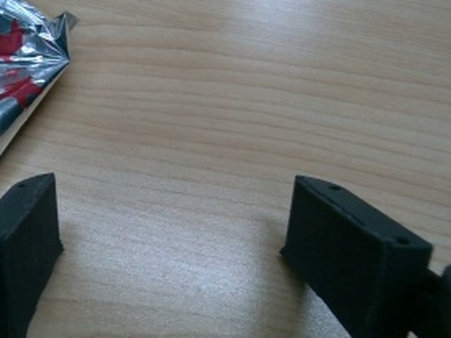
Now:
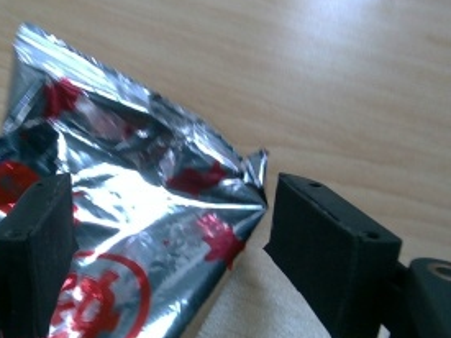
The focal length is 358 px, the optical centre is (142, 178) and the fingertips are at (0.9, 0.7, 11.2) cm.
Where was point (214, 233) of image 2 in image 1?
[14, 82]
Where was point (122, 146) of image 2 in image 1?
out of view
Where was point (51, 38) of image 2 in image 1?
out of view
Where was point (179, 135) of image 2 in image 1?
out of view
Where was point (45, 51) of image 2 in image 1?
out of view
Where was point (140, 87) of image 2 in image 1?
out of view
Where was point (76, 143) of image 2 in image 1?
out of view
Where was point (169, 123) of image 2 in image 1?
out of view
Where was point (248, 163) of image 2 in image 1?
[51, 22]
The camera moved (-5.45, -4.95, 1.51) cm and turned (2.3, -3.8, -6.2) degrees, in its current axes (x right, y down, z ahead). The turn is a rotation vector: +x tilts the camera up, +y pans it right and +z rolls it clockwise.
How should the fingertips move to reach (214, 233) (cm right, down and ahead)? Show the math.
Match in image 1: (14, 82)
Lens distortion: small
Corrected for the turn = (14, 82) rotated by (-2.3, 3.8, 6.2) degrees = (51, 87)
Shift in x = 51 − 214 = -163 px
Pixels from centre = 51 − 142 = -91 px
Depth = (focal length × move right − pixels from centre × move ahead) / shift = (358 × (-5.45) − (-91) × 1.51) / (-163) = (-1951.1 − (-137.41)) / (-163) = -1813.69 / (-163) = 11.1 cm
Right of the camera = (x − centre x) × depth / focal length = (214 − 142) × 11.1 / 358 = 2.2 cm
Down from the camera = (y − centre y) × depth / focal length = (233 − 178) × 11.1 / 358 = 1.7 cm
From the fingertips = (right, down, depth) − fingertips = (2.2, 1.7, 11.1) − (0.9, 0.7, 11.2) = (1.3, 1.0, -0.1) cm
Would the fingertips close on that exact spot? yes
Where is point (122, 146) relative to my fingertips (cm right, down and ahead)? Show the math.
Match in image 1: out of view, so can't triangulate
Depth by eye ≈ 12.3 cm
Right of the camera = (x − centre x) × depth / focal length = (122 − 142) × 12.3 / 358 = -0.7 cm
Down from the camera = (y − centre y) × depth / focal length = (146 − 178) × 12.3 / 358 = -1.1 cm
From the fingertips = (right, down, depth) − fingertips = (-0.7, -1.1, 12.3) − (0.9, 0.7, 11.2) = (-1.6, -1.8, 1.1) cm
Would the fingertips close on that exact spot? no
